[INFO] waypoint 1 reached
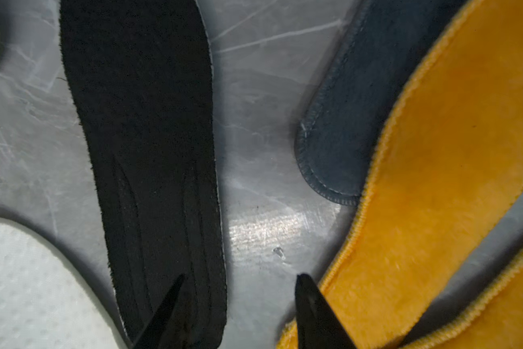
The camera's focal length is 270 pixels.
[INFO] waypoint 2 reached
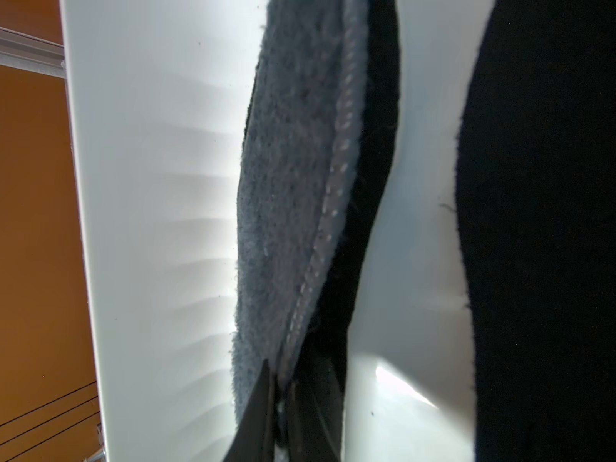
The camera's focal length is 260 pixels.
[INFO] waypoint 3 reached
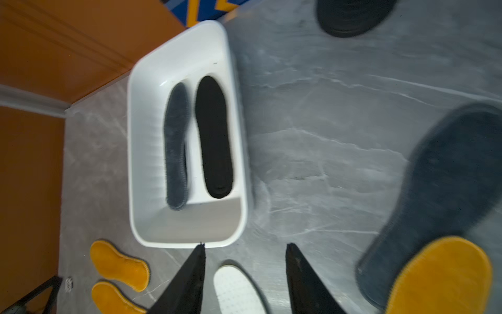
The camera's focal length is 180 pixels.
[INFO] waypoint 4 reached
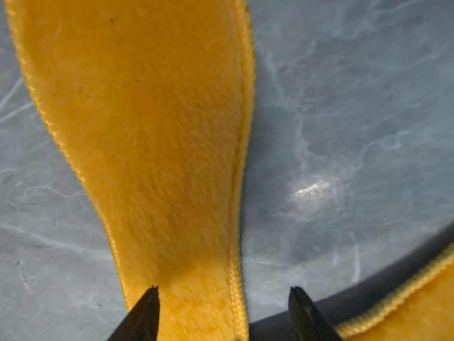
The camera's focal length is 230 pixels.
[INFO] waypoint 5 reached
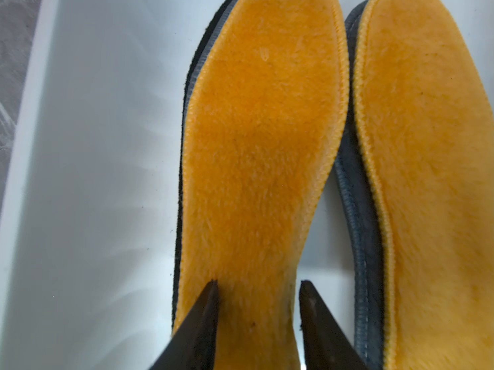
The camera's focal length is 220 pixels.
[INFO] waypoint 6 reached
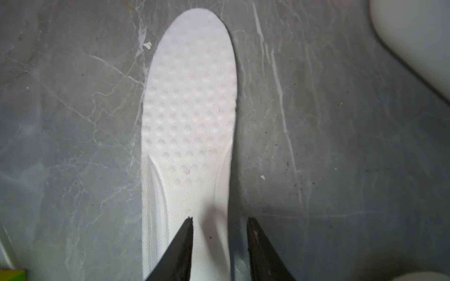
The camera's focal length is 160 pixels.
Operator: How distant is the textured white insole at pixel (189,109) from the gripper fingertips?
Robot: Close to 3.1 inches.
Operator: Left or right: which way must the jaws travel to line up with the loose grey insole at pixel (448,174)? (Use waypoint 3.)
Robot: Pretty sure it's right.
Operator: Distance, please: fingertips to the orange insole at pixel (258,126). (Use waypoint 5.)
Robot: Around 2.7 inches, I'd say.
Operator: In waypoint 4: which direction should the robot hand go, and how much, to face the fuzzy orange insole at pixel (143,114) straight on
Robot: Approximately 1.3 inches to the left and 2.5 inches up.
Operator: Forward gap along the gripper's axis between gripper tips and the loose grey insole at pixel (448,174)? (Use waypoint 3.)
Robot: About 4.8 inches along the axis.
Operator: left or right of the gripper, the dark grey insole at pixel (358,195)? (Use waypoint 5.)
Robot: The dark grey insole at pixel (358,195)? right.
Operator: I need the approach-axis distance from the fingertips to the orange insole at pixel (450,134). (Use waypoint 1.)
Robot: 2.3 inches or so.
